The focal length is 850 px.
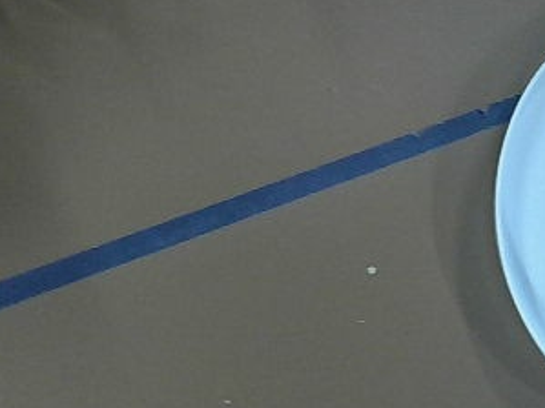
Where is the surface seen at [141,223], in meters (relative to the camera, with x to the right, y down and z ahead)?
(-0.050, 0.007, 0.329)

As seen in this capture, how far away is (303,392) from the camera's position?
33.7 centimetres

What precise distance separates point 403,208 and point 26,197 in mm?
149

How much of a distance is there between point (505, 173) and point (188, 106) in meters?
0.133

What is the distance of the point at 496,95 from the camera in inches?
14.18

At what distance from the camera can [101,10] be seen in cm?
33.1

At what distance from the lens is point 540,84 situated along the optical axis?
1.154 ft

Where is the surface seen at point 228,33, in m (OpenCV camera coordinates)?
(-0.018, -0.069, 0.340)

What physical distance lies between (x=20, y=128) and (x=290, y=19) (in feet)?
0.376

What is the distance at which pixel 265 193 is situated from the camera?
0.338m

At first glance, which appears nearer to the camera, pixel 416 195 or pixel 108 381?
pixel 108 381

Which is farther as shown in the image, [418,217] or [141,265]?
[418,217]

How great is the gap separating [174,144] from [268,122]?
0.128 ft

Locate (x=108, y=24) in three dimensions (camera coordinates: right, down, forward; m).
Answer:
(-0.064, -0.070, 0.331)

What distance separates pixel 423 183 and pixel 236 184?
7.9 centimetres

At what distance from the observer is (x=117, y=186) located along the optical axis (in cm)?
32.8

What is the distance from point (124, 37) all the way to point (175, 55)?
0.021m

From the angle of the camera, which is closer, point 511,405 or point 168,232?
point 168,232

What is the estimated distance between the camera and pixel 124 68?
0.331 metres

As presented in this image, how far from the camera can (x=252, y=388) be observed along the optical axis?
0.333 metres

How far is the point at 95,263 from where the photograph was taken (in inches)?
12.80
